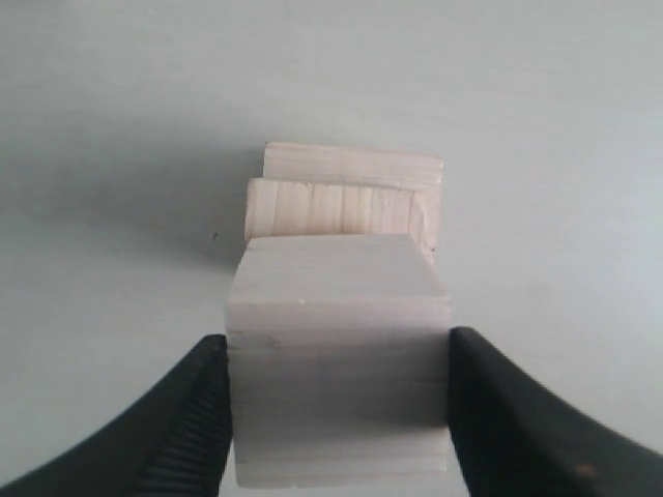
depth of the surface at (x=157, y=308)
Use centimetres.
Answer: 31.0 centimetres
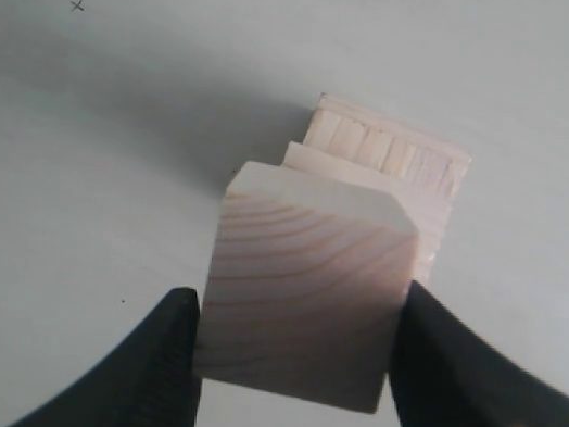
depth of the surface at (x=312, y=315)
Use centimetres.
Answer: 10.7 centimetres
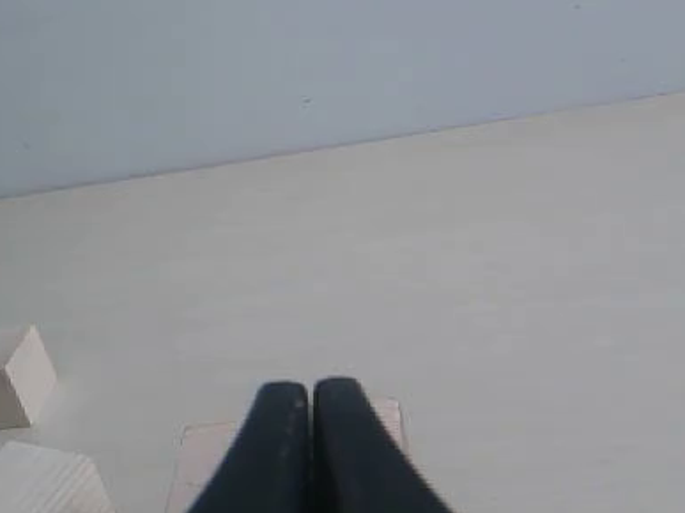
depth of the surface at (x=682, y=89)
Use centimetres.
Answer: 68.7 centimetres
